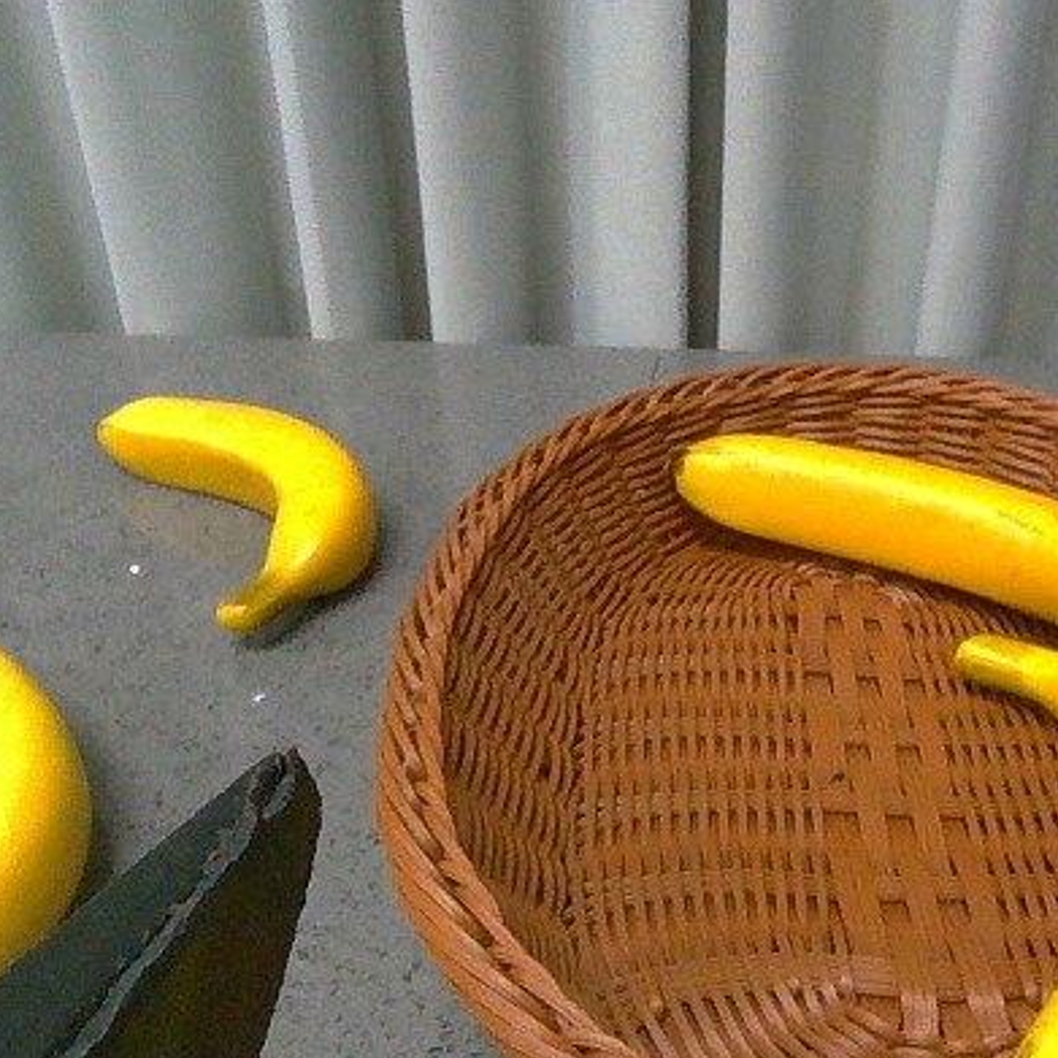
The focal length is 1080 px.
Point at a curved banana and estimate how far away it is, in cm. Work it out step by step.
Position in the image: (999, 542)
Opposite edges: (931, 578), (964, 475)
Size in pixels = √((964 − 931)² + (578 − 475)²) = 108 px
Physical size ≈ 3.7 cm
Distance from the camera = focal length × physical size ÷ size in pixels = 1080 × 3.7 ÷ 108 = 37.0 cm
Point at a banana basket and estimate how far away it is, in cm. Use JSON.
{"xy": [753, 880], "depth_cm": 27.6}
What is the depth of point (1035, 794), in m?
0.304
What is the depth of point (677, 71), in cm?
57.1
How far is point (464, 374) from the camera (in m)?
0.602
